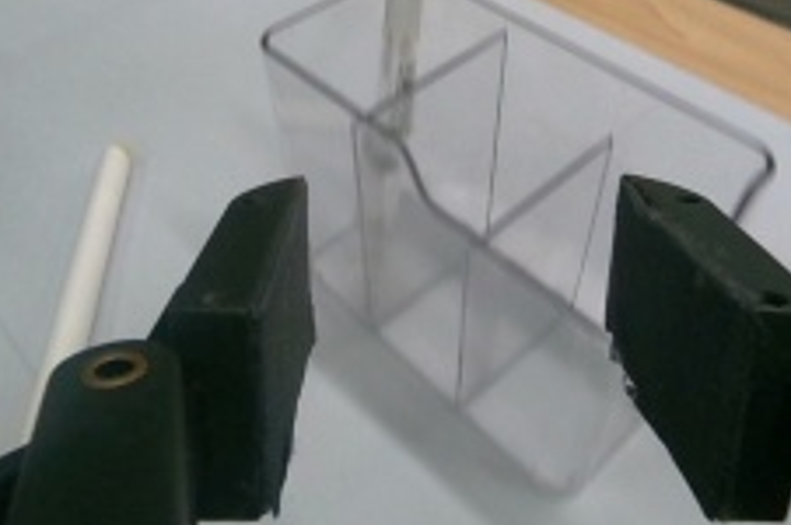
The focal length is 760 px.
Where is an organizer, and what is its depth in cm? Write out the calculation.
Pixel: (526, 145)
Opposite edges: (389, 340), (555, 39)
Size in the image = √((555 − 389)² + (340 − 39)²) = 344 px
Real size ≈ 11.0 cm
Depth = focal length × real size / size in the image = 760 × 11.0 / 344 = 24.3 cm
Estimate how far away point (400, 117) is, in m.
0.210
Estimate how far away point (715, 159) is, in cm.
18.8
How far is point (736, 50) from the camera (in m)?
0.409
